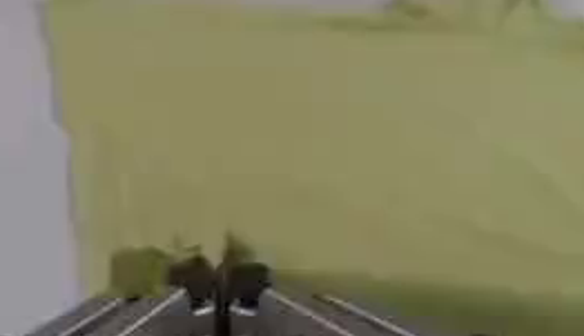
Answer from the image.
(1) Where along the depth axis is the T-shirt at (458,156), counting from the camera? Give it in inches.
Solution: 16.9 in
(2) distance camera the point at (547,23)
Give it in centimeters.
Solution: 64.4 cm
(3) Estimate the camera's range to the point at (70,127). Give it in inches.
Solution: 14.6 in
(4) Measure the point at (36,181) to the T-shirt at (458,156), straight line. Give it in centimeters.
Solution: 23.1 cm
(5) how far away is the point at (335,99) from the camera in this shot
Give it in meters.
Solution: 0.455 m
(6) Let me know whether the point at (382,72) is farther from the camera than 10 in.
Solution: yes
